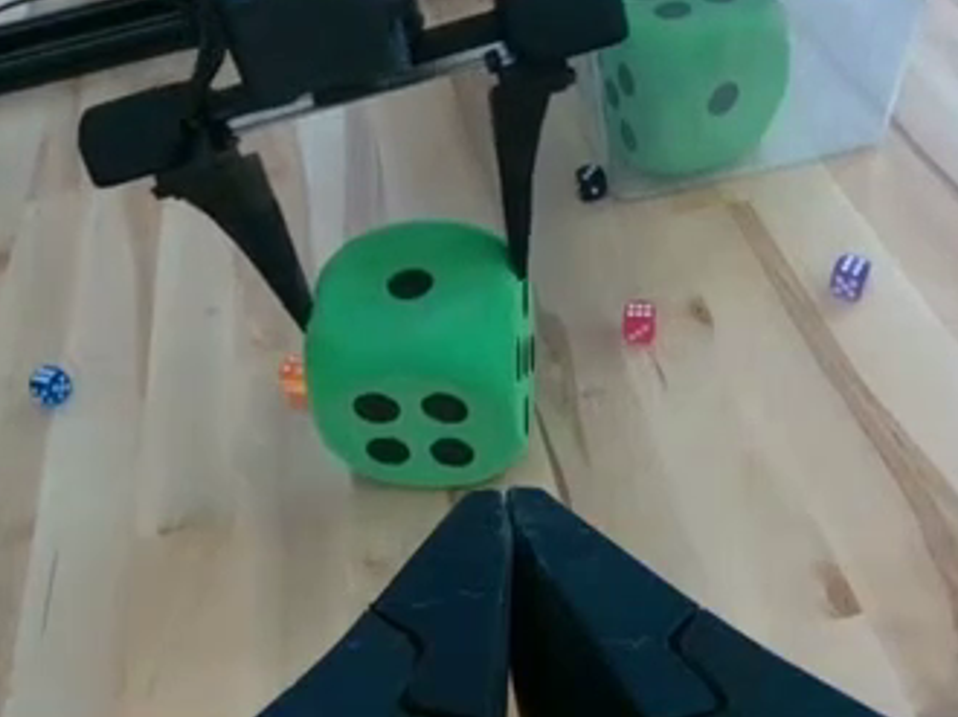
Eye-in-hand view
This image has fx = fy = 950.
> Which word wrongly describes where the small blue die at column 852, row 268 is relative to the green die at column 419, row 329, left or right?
left
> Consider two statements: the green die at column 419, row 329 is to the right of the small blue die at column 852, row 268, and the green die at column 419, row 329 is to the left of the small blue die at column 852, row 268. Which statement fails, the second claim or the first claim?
the first claim
